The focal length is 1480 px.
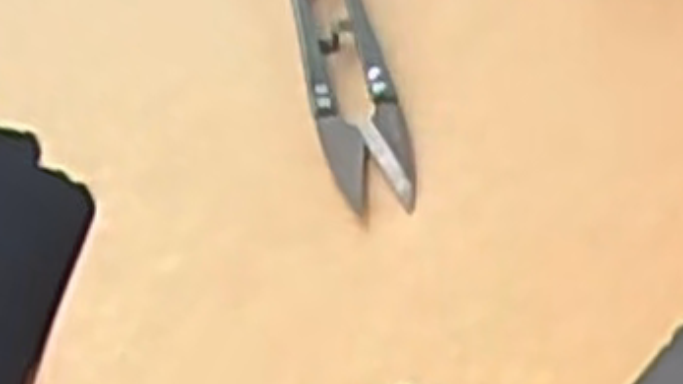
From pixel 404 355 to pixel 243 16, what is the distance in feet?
0.431

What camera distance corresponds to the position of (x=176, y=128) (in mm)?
402

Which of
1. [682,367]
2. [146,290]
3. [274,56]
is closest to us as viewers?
[682,367]

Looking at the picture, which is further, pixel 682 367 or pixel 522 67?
pixel 522 67

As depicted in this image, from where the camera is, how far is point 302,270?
365 mm

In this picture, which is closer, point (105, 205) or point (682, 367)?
point (682, 367)

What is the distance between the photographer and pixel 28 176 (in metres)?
0.396

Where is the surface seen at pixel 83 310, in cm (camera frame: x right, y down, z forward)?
(-6.3, 2.9, 36.6)

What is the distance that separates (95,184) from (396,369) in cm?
10.2

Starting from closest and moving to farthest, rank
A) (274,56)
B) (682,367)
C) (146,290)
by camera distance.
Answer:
1. (682,367)
2. (146,290)
3. (274,56)

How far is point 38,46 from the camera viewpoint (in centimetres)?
42.7

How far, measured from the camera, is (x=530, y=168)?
0.374 m

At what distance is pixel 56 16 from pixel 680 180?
18.5 centimetres

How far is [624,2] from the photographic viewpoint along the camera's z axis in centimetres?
41.0

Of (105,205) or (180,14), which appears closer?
(105,205)

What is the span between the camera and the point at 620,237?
357 mm

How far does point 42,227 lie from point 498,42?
133 mm

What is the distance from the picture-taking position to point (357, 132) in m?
0.391

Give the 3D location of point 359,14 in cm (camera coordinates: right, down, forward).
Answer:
(0.5, -4.9, 41.8)

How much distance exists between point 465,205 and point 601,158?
0.120 feet

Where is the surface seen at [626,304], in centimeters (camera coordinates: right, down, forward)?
(6.7, 2.6, 34.4)

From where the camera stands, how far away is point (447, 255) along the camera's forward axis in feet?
1.192

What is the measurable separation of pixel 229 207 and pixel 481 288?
0.233ft
